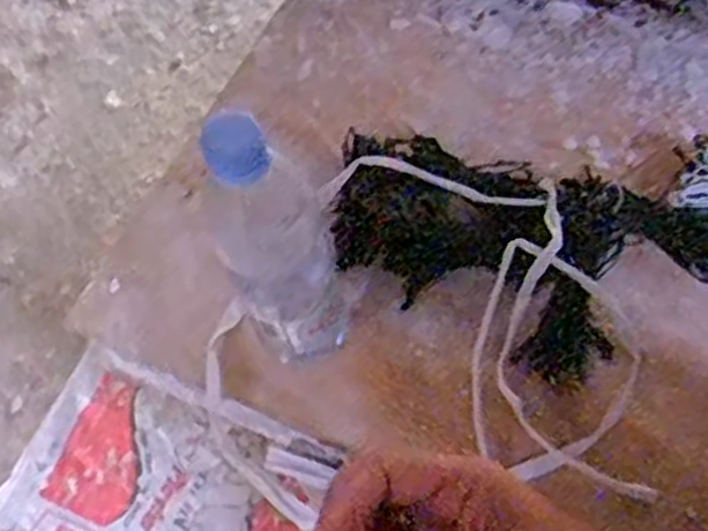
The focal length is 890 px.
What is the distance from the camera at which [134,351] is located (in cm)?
69.4

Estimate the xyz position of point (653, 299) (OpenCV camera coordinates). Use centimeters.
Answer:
(21.4, 2.4, 62.4)

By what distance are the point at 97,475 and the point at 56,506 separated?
0.256 ft

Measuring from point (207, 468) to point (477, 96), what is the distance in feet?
2.88

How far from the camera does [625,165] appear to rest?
68.4 centimetres

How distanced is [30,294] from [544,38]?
1.21m

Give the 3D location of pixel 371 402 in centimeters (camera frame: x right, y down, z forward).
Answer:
(1.3, 9.7, 62.8)

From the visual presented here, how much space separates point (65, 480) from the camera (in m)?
1.44

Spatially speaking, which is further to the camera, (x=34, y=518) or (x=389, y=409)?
(x=34, y=518)

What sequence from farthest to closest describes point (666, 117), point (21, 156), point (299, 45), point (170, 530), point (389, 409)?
point (21, 156) → point (170, 530) → point (299, 45) → point (666, 117) → point (389, 409)

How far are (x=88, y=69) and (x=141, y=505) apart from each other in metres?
0.93

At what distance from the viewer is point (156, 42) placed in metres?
1.89

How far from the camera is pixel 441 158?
67.4 cm

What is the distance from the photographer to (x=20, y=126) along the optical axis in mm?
1795

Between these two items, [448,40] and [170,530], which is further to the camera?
[170,530]

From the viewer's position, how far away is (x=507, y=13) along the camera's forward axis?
77.3cm

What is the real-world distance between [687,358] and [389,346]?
0.21 m

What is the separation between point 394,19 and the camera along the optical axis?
78.3 cm

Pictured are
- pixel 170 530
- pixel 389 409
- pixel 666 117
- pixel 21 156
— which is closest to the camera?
pixel 389 409

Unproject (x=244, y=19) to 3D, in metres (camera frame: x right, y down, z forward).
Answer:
(-0.225, -0.509, 1.860)

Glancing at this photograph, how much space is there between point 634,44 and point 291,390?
0.41 m

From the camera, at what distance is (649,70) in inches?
28.62

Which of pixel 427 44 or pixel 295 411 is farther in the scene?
pixel 427 44
